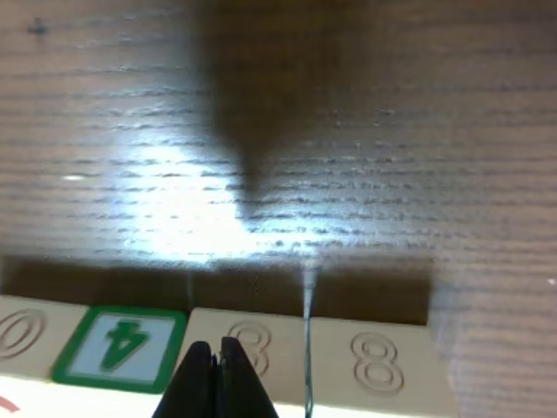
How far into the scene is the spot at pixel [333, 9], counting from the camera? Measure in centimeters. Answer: 9.3
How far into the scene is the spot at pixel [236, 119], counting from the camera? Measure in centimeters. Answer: 10.3
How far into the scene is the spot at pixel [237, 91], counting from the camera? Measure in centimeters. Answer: 10.0
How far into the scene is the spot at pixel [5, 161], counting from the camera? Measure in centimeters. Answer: 10.8
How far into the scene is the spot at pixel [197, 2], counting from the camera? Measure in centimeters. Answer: 9.2
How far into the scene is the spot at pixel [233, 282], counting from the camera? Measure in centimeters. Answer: 12.2
